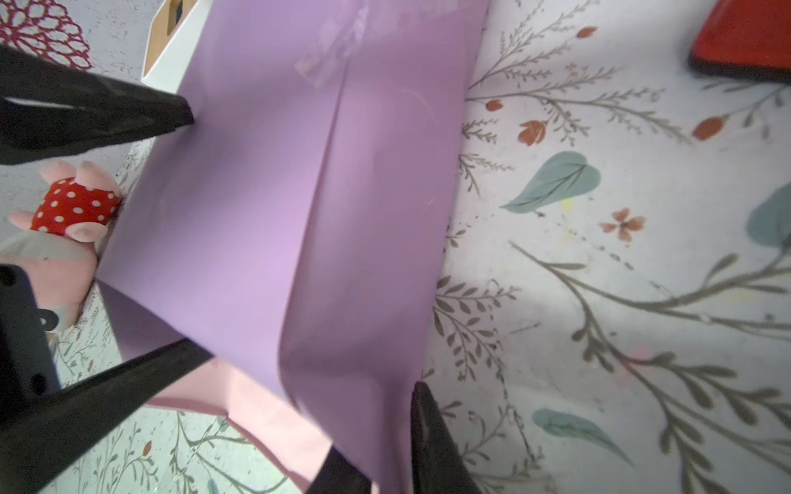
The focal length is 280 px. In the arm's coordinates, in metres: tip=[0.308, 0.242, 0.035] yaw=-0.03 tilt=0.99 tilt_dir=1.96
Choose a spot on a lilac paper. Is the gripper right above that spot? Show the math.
Lilac paper: at (207, 248)
Going straight down, the gripper lands at: (422, 395)
Error right in the image ~ -0.025 m
Error up in the image ~ 0.036 m
Image right, in the arm's axes = (cos(yaw), sin(yaw)) = (cos(-0.03), sin(-0.03)) = (1.000, -0.030)
Image up, in the arm's axes = (-sin(yaw), cos(yaw)) = (0.030, 1.000)
Move = error right * image right + error up * image up = -0.025 * (1.000, -0.030) + 0.036 * (0.030, 1.000) = (-0.024, 0.037) m
New position = tip + move = (0.308, 0.242) + (-0.024, 0.037) = (0.284, 0.279) m
Length of the move = sqrt((-0.024)**2 + 0.037**2) = 0.044 m
Lined up (within 0.02 m)? 0.044 >= 0.02, so no
